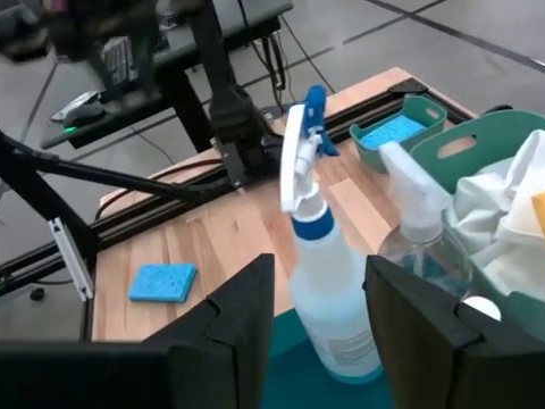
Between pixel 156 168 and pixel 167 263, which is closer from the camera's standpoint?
pixel 167 263

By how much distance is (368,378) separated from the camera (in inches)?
16.08

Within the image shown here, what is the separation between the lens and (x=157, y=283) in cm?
60.2

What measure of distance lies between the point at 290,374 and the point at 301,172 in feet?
0.997

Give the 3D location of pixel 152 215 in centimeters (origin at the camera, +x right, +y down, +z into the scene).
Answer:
(-23.5, 2.1, 73.4)

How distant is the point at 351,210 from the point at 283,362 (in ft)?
0.874

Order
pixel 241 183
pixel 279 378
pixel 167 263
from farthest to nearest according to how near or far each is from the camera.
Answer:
pixel 241 183
pixel 167 263
pixel 279 378

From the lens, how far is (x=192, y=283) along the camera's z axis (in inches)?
23.68

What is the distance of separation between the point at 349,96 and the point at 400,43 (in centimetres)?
226.7

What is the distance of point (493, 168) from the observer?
1.602ft

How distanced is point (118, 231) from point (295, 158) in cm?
58.2

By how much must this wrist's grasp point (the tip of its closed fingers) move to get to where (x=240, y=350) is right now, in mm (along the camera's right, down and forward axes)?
(-20, 5, -48)

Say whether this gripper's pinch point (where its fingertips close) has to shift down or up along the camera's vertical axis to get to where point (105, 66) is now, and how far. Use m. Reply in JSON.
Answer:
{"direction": "up", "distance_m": 0.140}

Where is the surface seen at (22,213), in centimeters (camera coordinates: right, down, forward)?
(-176.1, 6.1, 264.2)

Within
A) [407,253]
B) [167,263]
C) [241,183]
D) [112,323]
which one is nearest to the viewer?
[407,253]

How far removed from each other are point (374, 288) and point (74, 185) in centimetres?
274.9

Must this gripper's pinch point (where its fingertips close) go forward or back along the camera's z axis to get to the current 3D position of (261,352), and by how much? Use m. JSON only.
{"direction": "back", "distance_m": 0.026}

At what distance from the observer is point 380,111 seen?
0.745 m

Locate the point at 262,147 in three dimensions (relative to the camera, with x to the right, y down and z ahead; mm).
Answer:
(-18, -110, 714)

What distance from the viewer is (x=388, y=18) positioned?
3103 mm

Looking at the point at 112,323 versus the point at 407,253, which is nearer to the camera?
the point at 407,253

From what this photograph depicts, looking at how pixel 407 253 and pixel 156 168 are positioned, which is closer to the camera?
pixel 407 253

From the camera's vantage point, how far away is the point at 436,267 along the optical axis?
30.2 centimetres

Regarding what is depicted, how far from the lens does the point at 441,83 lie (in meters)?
2.236

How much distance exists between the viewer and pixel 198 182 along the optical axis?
75.9cm

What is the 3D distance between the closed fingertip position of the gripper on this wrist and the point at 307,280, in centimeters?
22.2

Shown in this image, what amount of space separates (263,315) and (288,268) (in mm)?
486
